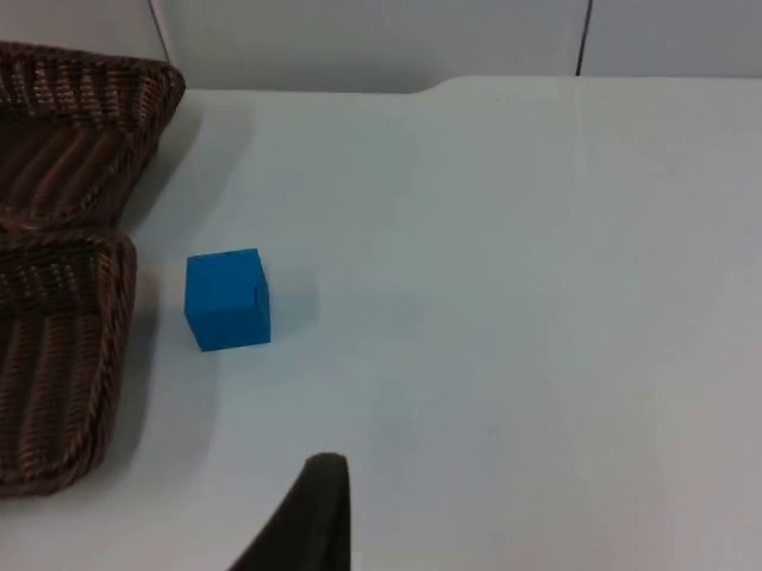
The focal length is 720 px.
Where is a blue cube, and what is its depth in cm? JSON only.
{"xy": [228, 299], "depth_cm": 48.9}
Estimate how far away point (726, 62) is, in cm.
66.8
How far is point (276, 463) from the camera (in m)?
0.47
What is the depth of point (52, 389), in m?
0.50
